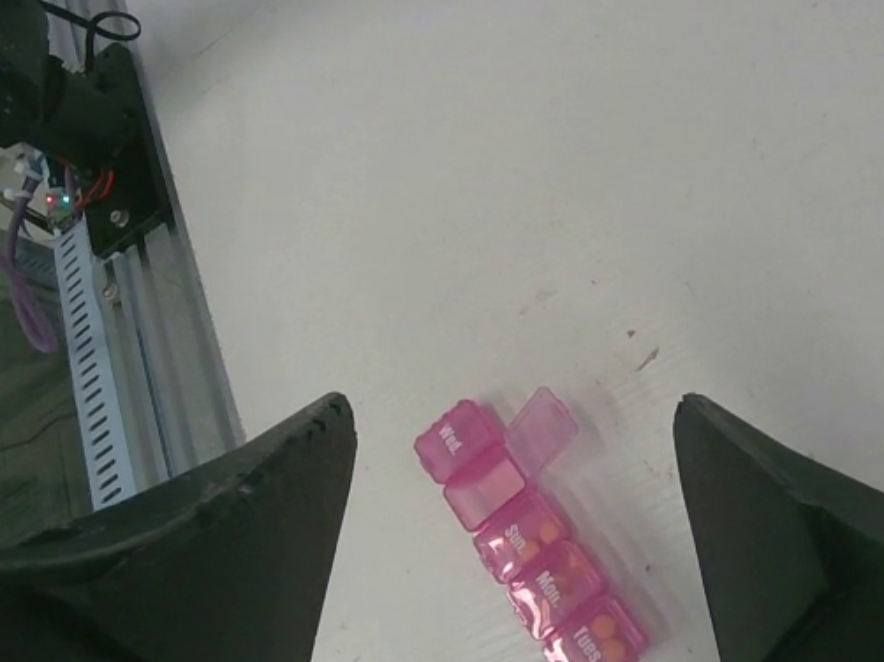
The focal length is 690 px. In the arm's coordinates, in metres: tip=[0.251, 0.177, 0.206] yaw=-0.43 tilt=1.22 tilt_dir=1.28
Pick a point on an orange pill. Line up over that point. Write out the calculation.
Orange pill: pixel (603, 629)
Where the gripper would land: (665, 485)
Gap right in the image ≈ -0.027 m
Gap up in the image ≈ -0.062 m
Image right, in the arm's axes = (cos(yaw), sin(yaw)) = (cos(-0.43), sin(-0.43)) = (0.909, -0.417)
Image up, in the arm's axes = (-sin(yaw), cos(yaw)) = (0.417, 0.909)
Move = gap right * image right + gap up * image up = -0.027 * (0.909, -0.417) + (-0.062) * (0.417, 0.909) = (-0.050, -0.045) m
Goal = tip + move = (0.251, 0.177) + (-0.050, -0.045) = (0.201, 0.132) m
Length of the move = sqrt((-0.050)^2 + (-0.045)^2) = 0.067 m
Lined up before the move (within 0.02 m)? 0.067 >= 0.02, so no
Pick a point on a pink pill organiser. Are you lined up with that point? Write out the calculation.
Pink pill organiser: pixel (486, 463)
Where the gripper would land: (665, 485)
Gap right in the image ≈ -0.082 m
Gap up in the image ≈ 0.011 m
Image right, in the arm's axes = (cos(yaw), sin(yaw)) = (cos(-0.43), sin(-0.43)) = (0.909, -0.417)
Image up, in the arm's axes = (-sin(yaw), cos(yaw)) = (0.417, 0.909)
Move = gap right * image right + gap up * image up = -0.082 * (0.909, -0.417) + 0.011 * (0.417, 0.909) = (-0.070, 0.044) m
Goal = tip + move = (0.251, 0.177) + (-0.070, 0.044) = (0.181, 0.221) m
Length of the move = sqrt((-0.070)^2 + 0.044^2) = 0.083 m
Lined up (within 0.02 m)? 0.083 >= 0.02, so no
